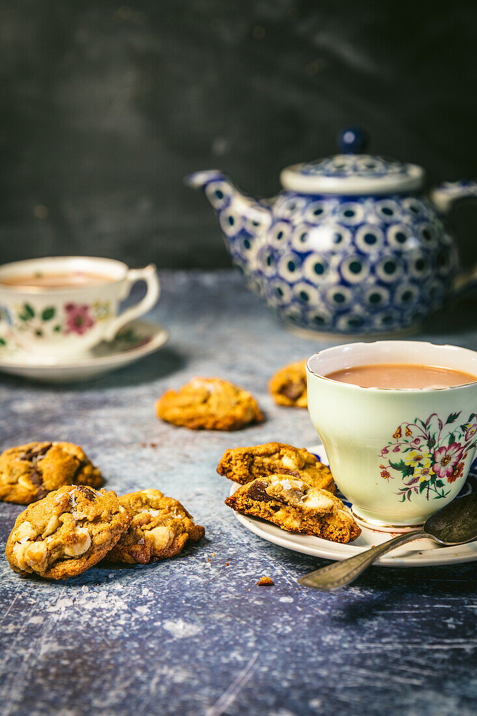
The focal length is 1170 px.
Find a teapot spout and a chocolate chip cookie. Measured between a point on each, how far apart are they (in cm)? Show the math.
Teapot spout: at (231, 202), depth ≈ 89.0 cm
Chocolate chip cookie: at (295, 508), depth ≈ 56.9 cm
Gap in the image plane ≈ 19.4 cm
Depth gap = 89.0 - 56.9 = 32.1 cm
Total distance = √(gap in the image plane² + depth gap²) = √(19.4² + 32.1²) = 37.5 cm
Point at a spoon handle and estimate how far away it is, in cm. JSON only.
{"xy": [354, 564], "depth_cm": 54.0}
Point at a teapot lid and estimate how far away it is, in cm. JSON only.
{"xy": [353, 171], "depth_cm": 84.8}
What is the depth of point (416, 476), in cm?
57.9
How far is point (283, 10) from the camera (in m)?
1.035
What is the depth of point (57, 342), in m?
0.807
